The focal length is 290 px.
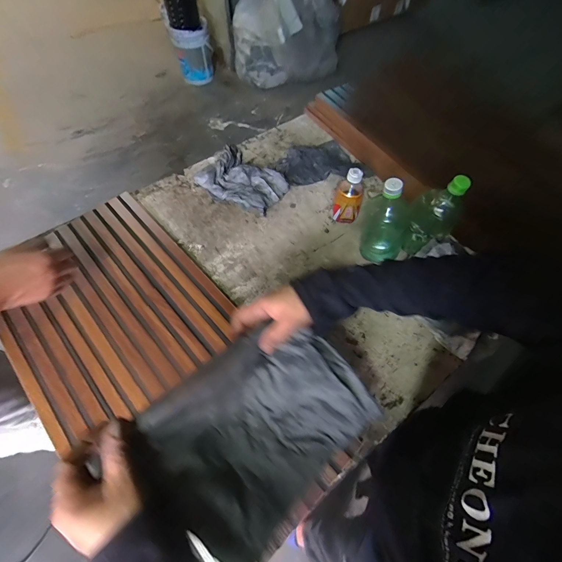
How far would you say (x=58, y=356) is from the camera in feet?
1.75

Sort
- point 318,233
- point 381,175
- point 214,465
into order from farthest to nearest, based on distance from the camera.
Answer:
1. point 381,175
2. point 318,233
3. point 214,465

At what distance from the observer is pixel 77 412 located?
0.49 m

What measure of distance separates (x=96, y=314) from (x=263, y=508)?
18.87 inches

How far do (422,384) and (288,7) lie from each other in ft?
7.50

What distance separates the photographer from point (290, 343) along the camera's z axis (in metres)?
0.37

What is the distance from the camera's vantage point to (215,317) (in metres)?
0.57

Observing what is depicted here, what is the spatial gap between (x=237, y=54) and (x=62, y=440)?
2.64m

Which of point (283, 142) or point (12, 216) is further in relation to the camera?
point (12, 216)

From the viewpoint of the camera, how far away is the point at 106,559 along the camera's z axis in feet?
0.69

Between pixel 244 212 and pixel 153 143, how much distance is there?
5.295 ft

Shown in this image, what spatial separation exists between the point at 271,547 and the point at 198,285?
0.45 m

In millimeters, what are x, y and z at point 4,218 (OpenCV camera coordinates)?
(-1763, -401, 1831)

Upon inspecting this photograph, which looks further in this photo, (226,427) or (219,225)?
(219,225)

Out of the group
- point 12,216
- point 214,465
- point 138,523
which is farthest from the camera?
point 12,216

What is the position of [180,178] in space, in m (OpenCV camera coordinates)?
(-0.267, -0.271, 0.762)

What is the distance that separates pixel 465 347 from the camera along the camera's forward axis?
55.1 centimetres

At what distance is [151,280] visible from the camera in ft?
1.99

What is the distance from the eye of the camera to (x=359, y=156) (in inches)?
31.20

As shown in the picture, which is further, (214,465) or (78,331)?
(78,331)

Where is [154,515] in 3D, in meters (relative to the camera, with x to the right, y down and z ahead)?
(-0.106, 0.197, 0.241)

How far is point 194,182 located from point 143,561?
720 mm

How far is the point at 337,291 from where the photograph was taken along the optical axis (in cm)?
35.7
